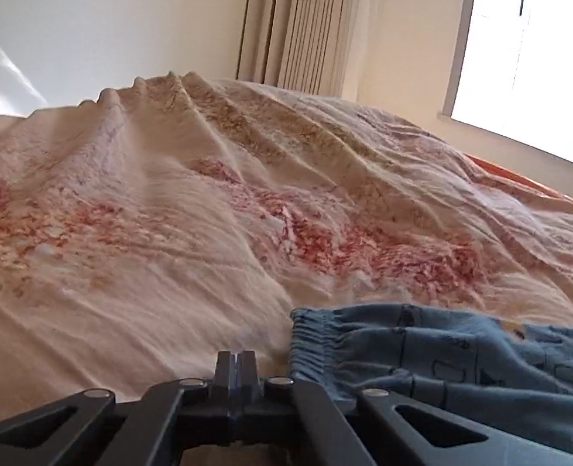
camera distance: the spot at pixel <161, 146> less than the spot at pixel <141, 253>? Write 1 for yes and 0 for no.
0
camera distance: the spot at pixel <68, 274> less than the spot at pixel <480, 3>? Write 1 for yes and 0 for no.
1
camera distance: the spot at pixel <350, 105> less than the spot at pixel <278, 394>? Write 1 for yes and 0 for no.
0
What is the distance between the camera and the spot at pixel <563, 183> (centimeters)? Leave out the unit.
249
